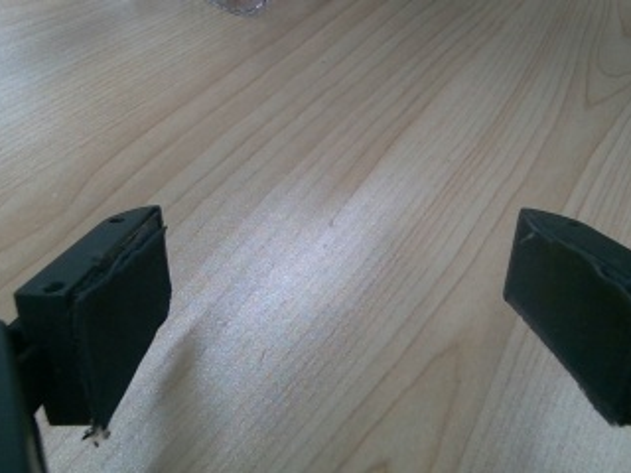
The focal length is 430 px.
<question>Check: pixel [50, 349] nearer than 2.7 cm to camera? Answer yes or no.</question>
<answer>no</answer>
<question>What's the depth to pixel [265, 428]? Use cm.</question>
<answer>Depth: 11.0 cm.</answer>
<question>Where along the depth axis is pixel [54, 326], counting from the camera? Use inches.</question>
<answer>The camera is 2.6 in from pixel [54, 326].</answer>
